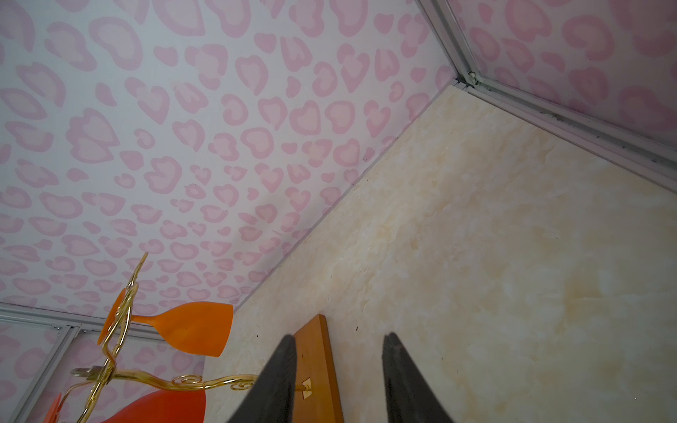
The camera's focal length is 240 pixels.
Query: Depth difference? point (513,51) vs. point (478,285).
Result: Close to 0.07 meters.
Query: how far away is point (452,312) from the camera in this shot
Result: Depth: 0.33 meters.
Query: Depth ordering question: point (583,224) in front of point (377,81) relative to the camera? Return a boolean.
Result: True
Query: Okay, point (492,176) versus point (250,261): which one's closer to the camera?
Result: Point (492,176).
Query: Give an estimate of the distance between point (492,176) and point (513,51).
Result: 0.20 meters
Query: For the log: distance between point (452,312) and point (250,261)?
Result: Somewhere around 0.61 meters.
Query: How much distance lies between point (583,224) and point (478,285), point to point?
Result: roughly 0.13 meters
